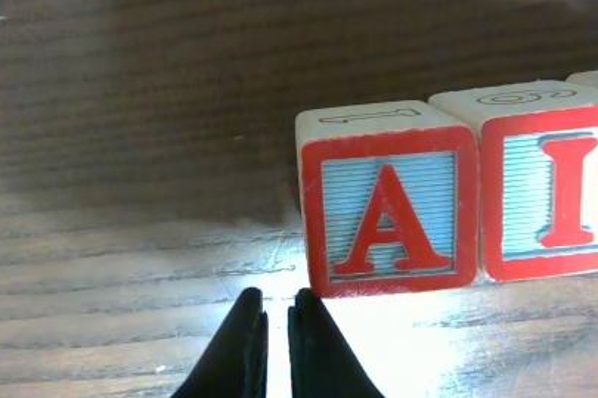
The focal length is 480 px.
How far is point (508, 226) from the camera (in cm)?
8.2
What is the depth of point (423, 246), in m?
0.083
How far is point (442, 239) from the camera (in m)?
0.084
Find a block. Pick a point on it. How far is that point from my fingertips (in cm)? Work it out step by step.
Where the fingertips would meet: at (268, 316), depth: about 9.5 cm
Block: at (386, 154), depth: about 7.9 cm
Ahead = object depth - fingertip depth = 7.9 - 9.5 = -1.6 cm
Right of the fingertips: about 2.0 cm
Down from the fingertips: about -3.2 cm
Total distance = sqrt(ahead^2 + right^2 + down^2) = sqrt((-1.6)^2 + 2.0^2 + (-3.2)^2) = 4.1 cm
